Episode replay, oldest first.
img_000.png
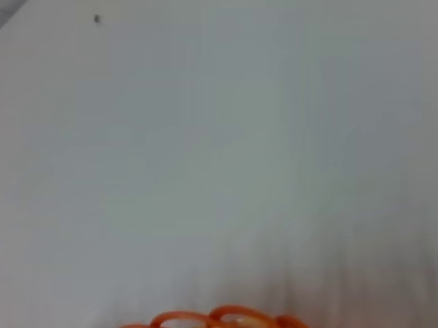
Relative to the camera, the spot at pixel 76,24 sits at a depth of 0.42 m.
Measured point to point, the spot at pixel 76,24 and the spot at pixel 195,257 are 0.19 m apart.
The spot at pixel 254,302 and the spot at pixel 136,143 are 0.12 m apart.
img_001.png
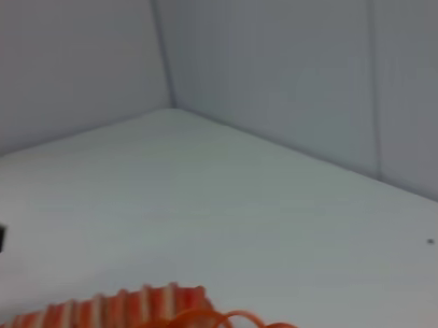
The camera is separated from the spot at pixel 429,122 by 0.56 m.
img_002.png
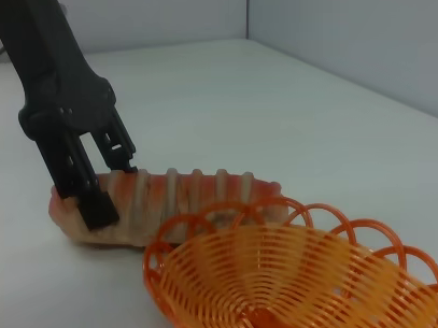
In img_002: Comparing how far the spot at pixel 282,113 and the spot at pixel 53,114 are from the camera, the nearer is the spot at pixel 53,114.
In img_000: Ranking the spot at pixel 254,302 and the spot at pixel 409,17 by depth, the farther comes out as the spot at pixel 254,302.
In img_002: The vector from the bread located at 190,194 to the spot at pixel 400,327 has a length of 0.15 m.
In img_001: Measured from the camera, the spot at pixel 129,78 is 0.92 m away.
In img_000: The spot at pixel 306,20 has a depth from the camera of 0.27 m.
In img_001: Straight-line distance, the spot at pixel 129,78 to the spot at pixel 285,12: 0.32 m.
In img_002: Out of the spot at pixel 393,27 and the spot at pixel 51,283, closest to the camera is the spot at pixel 51,283.
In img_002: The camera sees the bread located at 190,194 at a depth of 0.39 m.
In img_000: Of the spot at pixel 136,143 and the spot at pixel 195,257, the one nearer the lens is the spot at pixel 195,257.
